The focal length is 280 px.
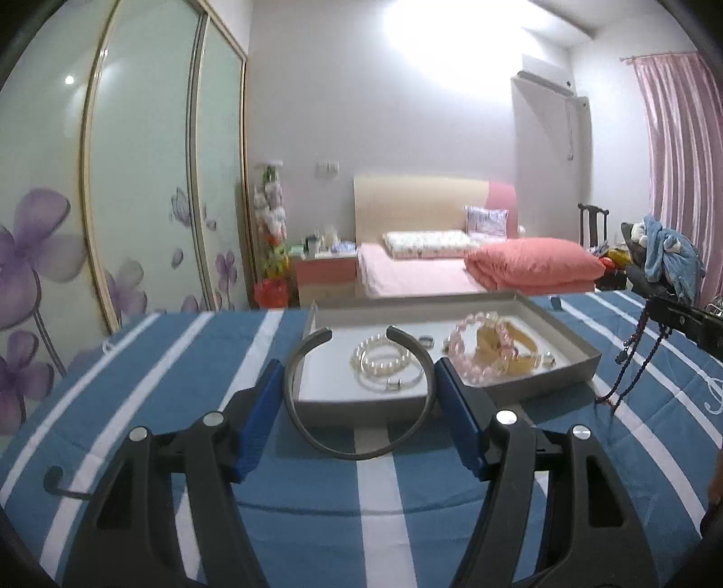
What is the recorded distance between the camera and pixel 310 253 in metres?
2.02

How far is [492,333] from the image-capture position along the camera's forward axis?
0.944ft

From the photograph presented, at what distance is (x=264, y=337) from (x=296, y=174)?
2.02 metres

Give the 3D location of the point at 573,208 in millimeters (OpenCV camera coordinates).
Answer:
(2351, -952, 2296)

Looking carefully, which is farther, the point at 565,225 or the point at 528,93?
the point at 565,225

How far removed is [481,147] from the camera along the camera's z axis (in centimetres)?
206.4

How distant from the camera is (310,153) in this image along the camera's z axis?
200.6 cm

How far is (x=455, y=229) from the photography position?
221.9cm

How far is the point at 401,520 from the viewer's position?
0.13 meters

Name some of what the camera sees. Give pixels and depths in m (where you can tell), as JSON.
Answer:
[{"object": "grey open bangle", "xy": [357, 446]}, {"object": "striped blue cloth", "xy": [181, 362], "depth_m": 0.297}, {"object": "small ring", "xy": [426, 339]}, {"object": "yellow band", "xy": [520, 348]}, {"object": "pink bead bracelet", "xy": [470, 353]}, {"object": "grey tray", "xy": [583, 348], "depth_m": 0.249}]

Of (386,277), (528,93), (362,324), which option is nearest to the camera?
(362,324)

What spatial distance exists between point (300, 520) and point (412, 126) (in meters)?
2.45

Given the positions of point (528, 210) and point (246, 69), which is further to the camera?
point (528, 210)

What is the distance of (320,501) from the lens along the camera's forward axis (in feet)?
0.49

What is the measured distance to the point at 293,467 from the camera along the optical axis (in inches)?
6.93

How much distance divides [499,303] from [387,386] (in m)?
0.25

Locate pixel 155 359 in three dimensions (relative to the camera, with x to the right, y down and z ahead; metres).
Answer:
(-0.283, 0.089, 0.299)

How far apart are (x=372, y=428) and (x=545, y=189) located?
2.98m
